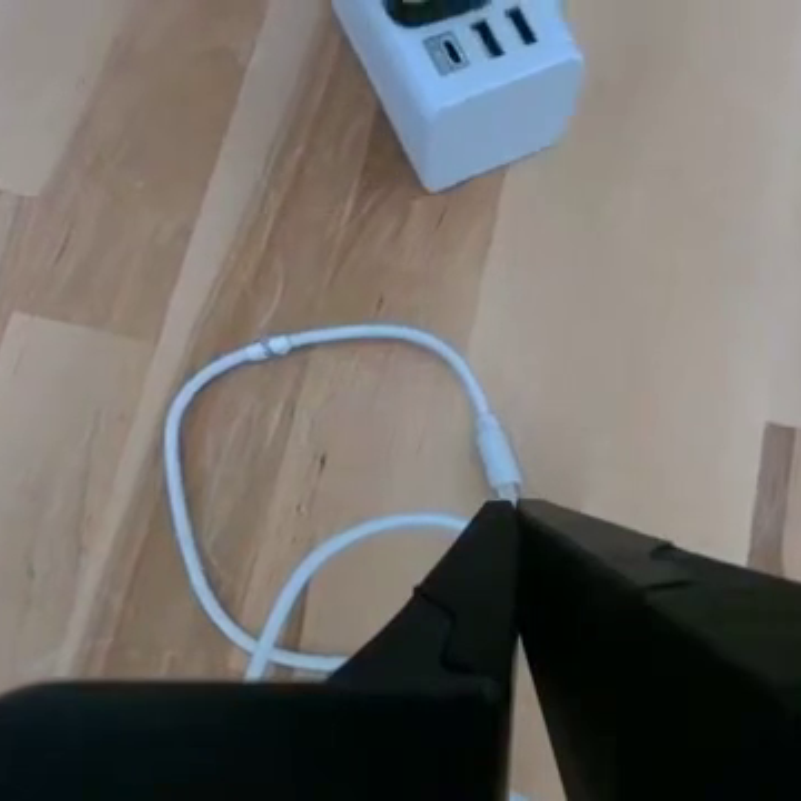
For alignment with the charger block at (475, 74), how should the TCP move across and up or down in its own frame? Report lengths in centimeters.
0.1 to the left; 7.0 up
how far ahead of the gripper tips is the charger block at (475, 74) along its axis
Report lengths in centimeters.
11.1
